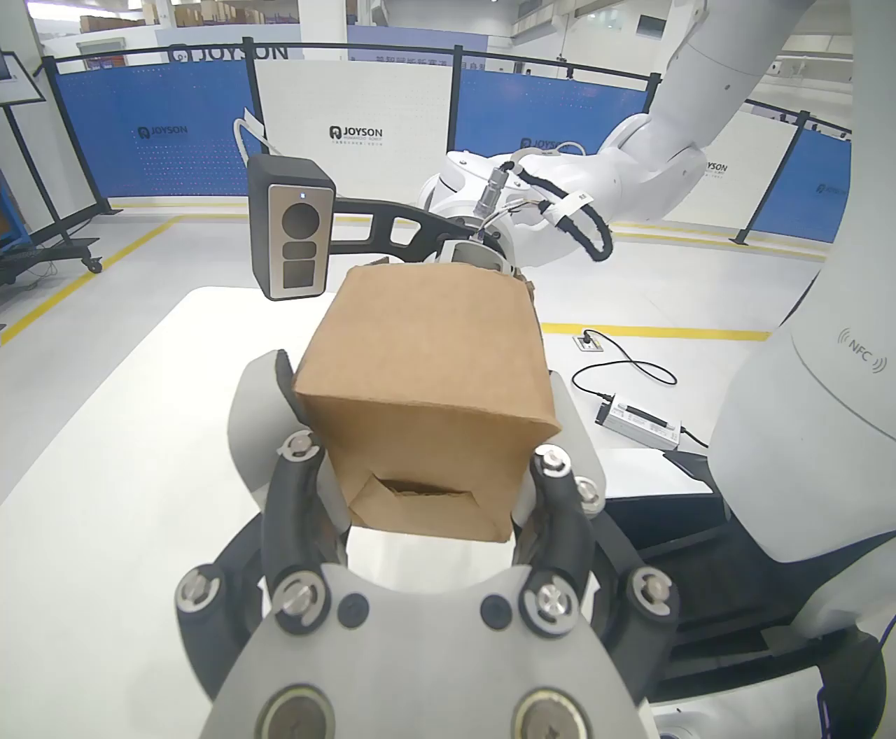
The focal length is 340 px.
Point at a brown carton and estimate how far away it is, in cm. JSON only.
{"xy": [421, 383], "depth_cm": 9.7}
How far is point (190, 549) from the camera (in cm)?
29.2
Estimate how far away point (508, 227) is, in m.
0.225
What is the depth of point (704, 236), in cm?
303.3
